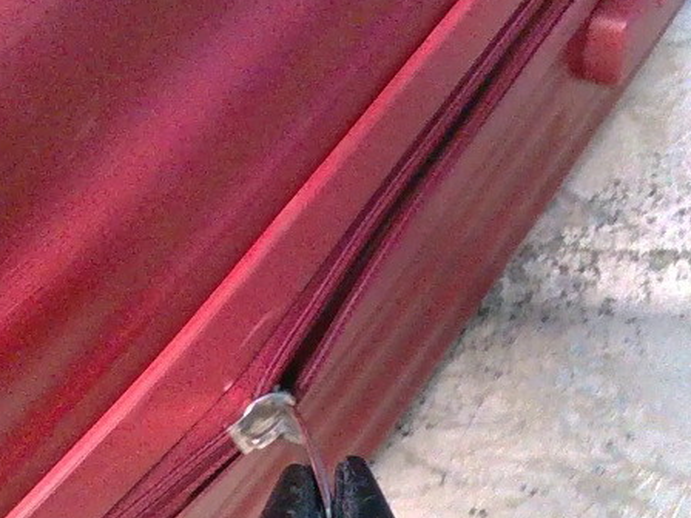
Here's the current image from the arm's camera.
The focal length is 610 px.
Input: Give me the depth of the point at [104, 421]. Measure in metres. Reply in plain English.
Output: Seen from the camera, the point at [104, 421] lies at a depth of 0.108m.
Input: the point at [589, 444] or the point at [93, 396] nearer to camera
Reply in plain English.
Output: Comparing the point at [589, 444] with the point at [93, 396], the nearer to the camera is the point at [93, 396].
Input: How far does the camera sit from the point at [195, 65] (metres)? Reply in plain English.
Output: By my estimate, the point at [195, 65] is 0.098m from the camera.
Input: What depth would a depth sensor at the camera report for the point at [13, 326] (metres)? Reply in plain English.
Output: In this image, the depth of the point at [13, 326] is roughly 0.092m.
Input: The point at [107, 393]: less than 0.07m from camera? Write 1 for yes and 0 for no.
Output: 0
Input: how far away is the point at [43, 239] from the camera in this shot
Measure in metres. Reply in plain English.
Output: From the viewpoint of this photo, the point at [43, 239] is 0.091m away.
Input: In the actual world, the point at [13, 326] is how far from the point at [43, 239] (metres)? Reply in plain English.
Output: The real-world distance between the point at [13, 326] and the point at [43, 239] is approximately 0.015m.
